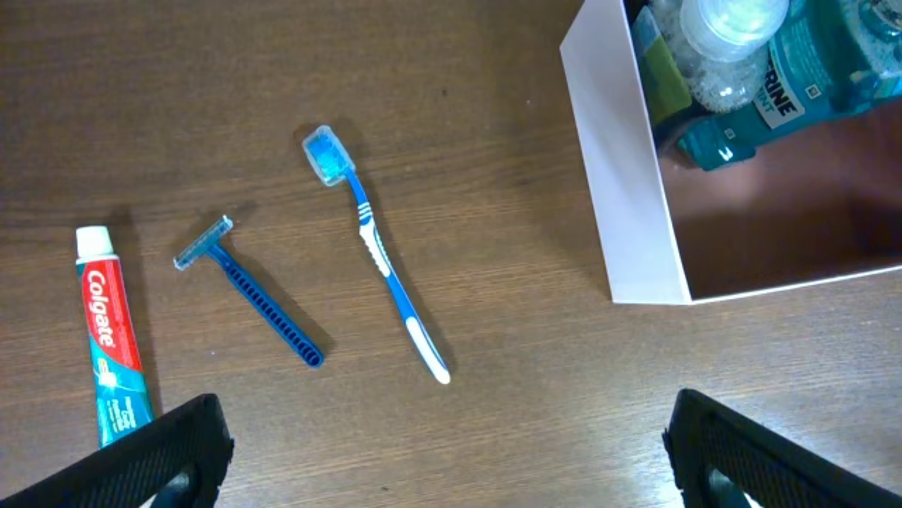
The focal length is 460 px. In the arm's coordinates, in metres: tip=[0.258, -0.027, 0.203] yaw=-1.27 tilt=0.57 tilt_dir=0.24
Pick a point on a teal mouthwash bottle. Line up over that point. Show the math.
Teal mouthwash bottle: at (835, 48)
Where the gripper would land: (437, 342)
Error right in the image: about 0.178 m
Error up in the image: about 0.142 m
Image right, in the arm's axes = (cos(yaw), sin(yaw)) = (cos(-1.27), sin(-1.27)) = (0.296, -0.955)
Image up, in the arm's axes = (-sin(yaw), cos(yaw)) = (0.955, 0.296)
Move = error right * image right + error up * image up = 0.178 * (0.296, -0.955) + 0.142 * (0.955, 0.296) = (0.188, -0.128) m
New position = tip + move = (0.258, -0.027) + (0.188, -0.128) = (0.446, -0.155) m
Distance to move = sqrt(0.188^2 + (-0.128)^2) = 0.227 m
Lined up to begin with (within 0.02 m)? 0.227 >= 0.02, so no
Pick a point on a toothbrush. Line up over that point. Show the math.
Toothbrush: at (327, 154)
Where the gripper would land: (437, 342)
Error right in the image: about -0.075 m
Error up in the image: about 0.123 m
Image right, in the arm's axes = (cos(yaw), sin(yaw)) = (cos(-1.27), sin(-1.27)) = (0.296, -0.955)
Image up, in the arm's axes = (-sin(yaw), cos(yaw)) = (0.955, 0.296)
Move = error right * image right + error up * image up = -0.075 * (0.296, -0.955) + 0.123 * (0.955, 0.296) = (0.095, 0.108) m
New position = tip + move = (0.258, -0.027) + (0.095, 0.108) = (0.353, 0.081) m
Distance to move = sqrt(0.095^2 + 0.108^2) = 0.144 m
Lined up to begin with (within 0.02 m)? 0.144 >= 0.02, so no
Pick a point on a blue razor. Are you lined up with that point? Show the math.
Blue razor: at (205, 246)
Where the gripper would land: (437, 342)
Error right in the image: about -0.152 m
Error up in the image: about 0.061 m
Image right, in the arm's axes = (cos(yaw), sin(yaw)) = (cos(-1.27), sin(-1.27)) = (0.296, -0.955)
Image up, in the arm's axes = (-sin(yaw), cos(yaw)) = (0.955, 0.296)
Move = error right * image right + error up * image up = -0.152 * (0.296, -0.955) + 0.061 * (0.955, 0.296) = (0.013, 0.163) m
New position = tip + move = (0.258, -0.027) + (0.013, 0.163) = (0.271, 0.136) m
Distance to move = sqrt(0.013^2 + 0.163^2) = 0.164 m
Lined up (within 0.02 m)? 0.164 >= 0.02, so no
